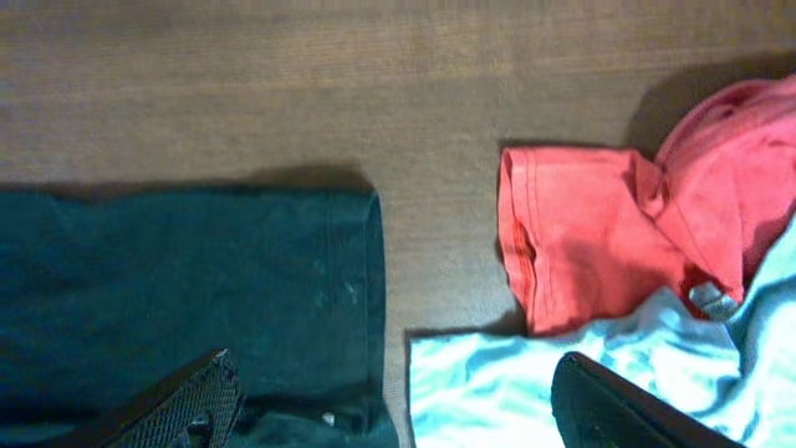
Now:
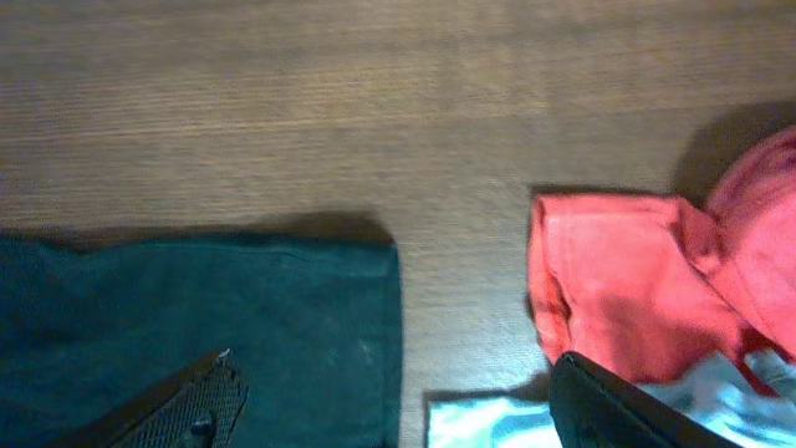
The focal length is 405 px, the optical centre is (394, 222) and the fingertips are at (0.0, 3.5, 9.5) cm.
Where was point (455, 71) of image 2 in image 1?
[429, 36]
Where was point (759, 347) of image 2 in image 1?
[700, 282]
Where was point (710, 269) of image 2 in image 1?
[657, 212]
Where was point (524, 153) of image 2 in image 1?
[492, 111]
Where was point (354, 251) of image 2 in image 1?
[339, 202]
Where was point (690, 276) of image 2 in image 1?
[640, 220]
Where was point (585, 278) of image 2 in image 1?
[548, 223]
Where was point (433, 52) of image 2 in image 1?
[408, 18]
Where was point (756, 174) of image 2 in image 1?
[697, 128]
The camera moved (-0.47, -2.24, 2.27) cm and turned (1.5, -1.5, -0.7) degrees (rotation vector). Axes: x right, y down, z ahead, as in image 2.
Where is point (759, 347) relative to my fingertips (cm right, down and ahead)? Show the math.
In image 1: (700, 282)
Lens distortion: small
Corrected for the turn = (700, 282) rotated by (-1.5, 1.5, 0.7) degrees = (718, 298)
Shift in y = 298 - 347 = -49 px
Pixels from centre = 298 - 222 = 76 px
Depth = (focal length · move down - pixels from centre · move ahead) / shift = (405 · (-2.24) - 76 · 2.27) / (-49) = (-907.2 - 172.52) / (-49) = -1079.72 / (-49) = 22.0 cm
Right of the camera ≈ 20.1 cm
Down from the camera ≈ 6.9 cm
Offset = (right, down, depth) - fingertips = (20.1, 6.9, 22.0) - (0.0, 3.5, 9.5) = (20.1, 3.4, 12.5) cm
If I closed now, would that point be between the fingertips? no
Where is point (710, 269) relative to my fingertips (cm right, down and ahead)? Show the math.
In image 1: (657, 212)
Lens distortion: small
Corrected for the turn = (657, 212) rotated by (-1.5, 1.5, 0.7) degrees = (672, 226)
Shift in y = 226 - 269 = -43 px
Pixels from centre = 226 - 222 = 4 px
Depth = (focal length · move down - pixels from centre · move ahead) / shift = (405 · (-2.24) - 4 · 2.27) / (-43) = (-907.2 - 9.08) / (-43) = -916.28 / (-43) = 21.3 cm
Right of the camera ≈ 16.9 cm
Down from the camera ≈ 2.5 cm
Offset = (right, down, depth) - fingertips = (16.9, 2.5, 21.3) - (0.0, 3.5, 9.5) = (16.9, -1.0, 11.8) cm
If I closed now, would that point be between the fingertips? no
